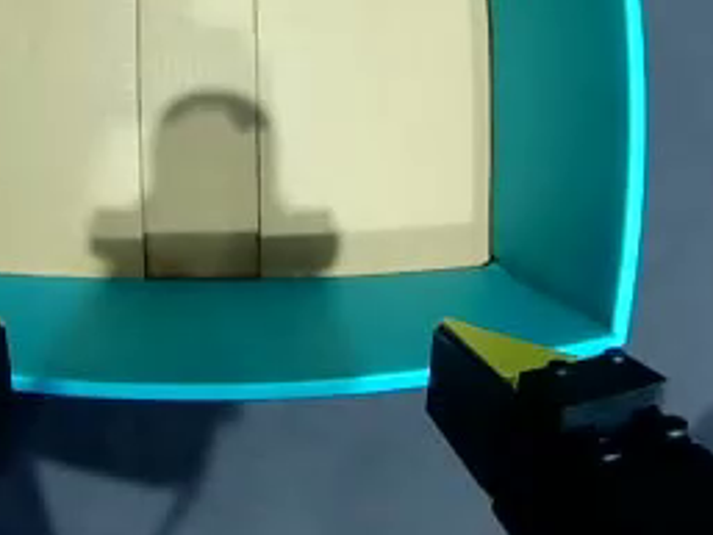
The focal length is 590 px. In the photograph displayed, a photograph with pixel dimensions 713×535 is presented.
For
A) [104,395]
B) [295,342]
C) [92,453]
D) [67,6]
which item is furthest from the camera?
[92,453]

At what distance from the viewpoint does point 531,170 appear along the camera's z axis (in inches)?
12.30

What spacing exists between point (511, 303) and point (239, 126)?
177 mm

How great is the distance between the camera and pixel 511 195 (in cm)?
33.9

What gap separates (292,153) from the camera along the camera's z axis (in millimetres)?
328

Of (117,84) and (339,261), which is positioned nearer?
(117,84)

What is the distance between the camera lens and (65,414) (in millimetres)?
346

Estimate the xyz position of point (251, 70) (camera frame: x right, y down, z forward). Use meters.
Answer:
(-0.058, -0.109, 0.311)

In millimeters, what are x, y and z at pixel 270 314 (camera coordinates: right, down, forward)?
(-41, 23, 286)

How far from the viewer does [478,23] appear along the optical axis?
333 millimetres

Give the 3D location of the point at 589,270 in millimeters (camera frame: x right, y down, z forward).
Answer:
(111, 6, 265)

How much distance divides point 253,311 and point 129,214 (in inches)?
3.87

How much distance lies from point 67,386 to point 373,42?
0.245 metres

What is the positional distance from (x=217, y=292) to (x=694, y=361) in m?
0.408

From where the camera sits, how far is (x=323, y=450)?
1.276 feet

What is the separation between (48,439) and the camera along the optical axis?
13.71 inches

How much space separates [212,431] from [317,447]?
7.1 centimetres

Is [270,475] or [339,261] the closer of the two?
[339,261]

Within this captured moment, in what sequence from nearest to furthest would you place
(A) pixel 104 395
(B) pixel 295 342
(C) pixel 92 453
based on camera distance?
1. (A) pixel 104 395
2. (B) pixel 295 342
3. (C) pixel 92 453

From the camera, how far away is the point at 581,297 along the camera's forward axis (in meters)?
0.273

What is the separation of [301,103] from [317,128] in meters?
0.017

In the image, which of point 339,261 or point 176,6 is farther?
point 339,261

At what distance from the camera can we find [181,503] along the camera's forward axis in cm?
38.0
